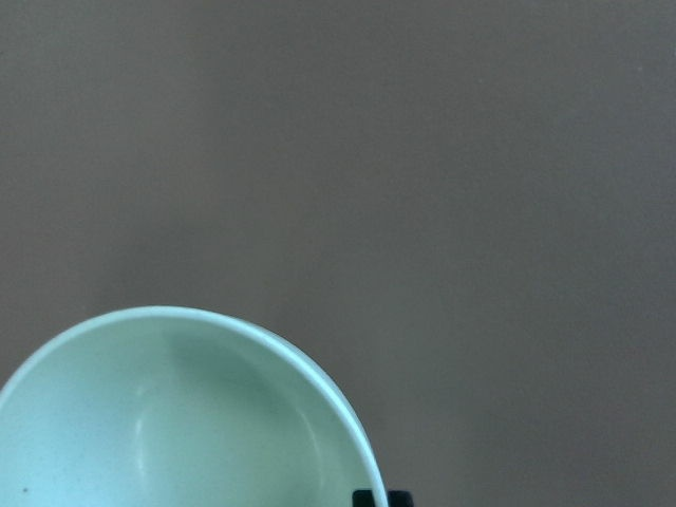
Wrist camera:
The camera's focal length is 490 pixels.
**Say the depth of the spot at (113, 464). In m, please.**
0.181

**I'd like to know the distance between the spot at (113, 464) and the spot at (323, 225). In m, please.**
0.125

**So how far away from us is the spot at (323, 225) in this picture, in m?**
0.218

**please estimate depth for the spot at (609, 58)
In m, please.**
0.179

**The spot at (66, 242) is how far from the camera, in m?**
0.271

